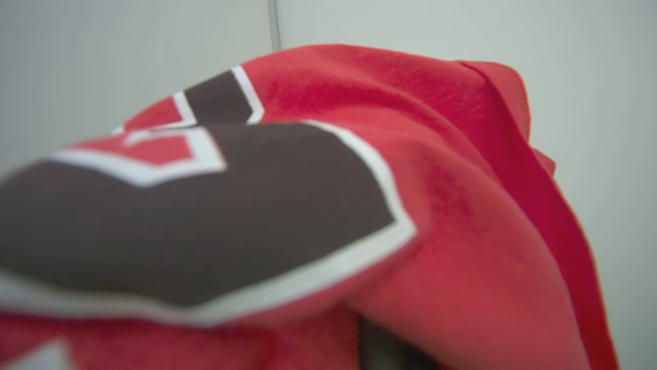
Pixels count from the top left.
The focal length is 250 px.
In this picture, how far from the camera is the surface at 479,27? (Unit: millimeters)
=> Roughly 408 mm.
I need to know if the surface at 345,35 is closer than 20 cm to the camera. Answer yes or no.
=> No.
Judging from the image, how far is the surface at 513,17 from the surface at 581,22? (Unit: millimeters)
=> 91 mm or so.
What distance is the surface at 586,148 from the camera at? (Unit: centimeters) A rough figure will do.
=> It's 35 cm away.
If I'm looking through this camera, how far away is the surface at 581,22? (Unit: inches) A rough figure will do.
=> Estimated at 13 in.
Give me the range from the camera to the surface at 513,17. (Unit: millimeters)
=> The surface at 513,17 sits about 376 mm away.
